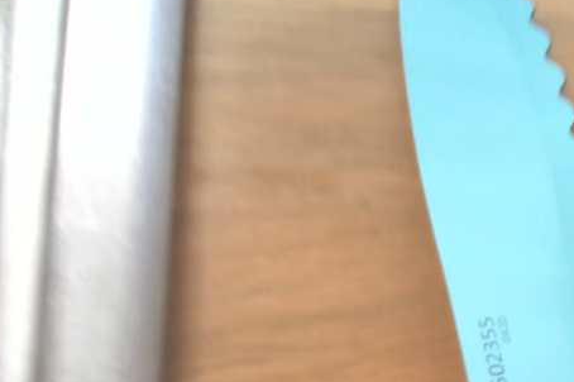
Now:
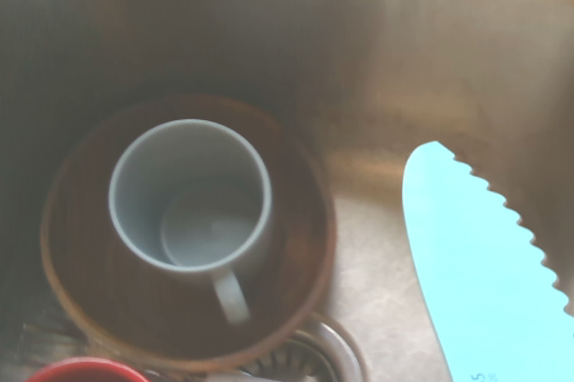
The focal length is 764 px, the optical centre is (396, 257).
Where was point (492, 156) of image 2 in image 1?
out of view
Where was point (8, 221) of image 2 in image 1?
out of view
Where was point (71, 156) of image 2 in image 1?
out of view
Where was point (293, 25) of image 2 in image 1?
out of view
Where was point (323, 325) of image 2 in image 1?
out of view
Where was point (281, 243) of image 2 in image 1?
out of view
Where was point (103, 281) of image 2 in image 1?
out of view
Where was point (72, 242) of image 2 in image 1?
out of view
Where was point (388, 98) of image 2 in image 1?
out of view
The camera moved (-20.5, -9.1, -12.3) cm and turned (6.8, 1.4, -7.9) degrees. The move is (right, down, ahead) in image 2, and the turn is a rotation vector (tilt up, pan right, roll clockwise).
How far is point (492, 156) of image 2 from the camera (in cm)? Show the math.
Match in image 1: out of view, so can't triangulate
Estimated depth ≈ 51.4 cm
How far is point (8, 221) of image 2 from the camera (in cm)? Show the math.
Match in image 1: out of view, so can't triangulate
Estimated depth ≈ 48.7 cm
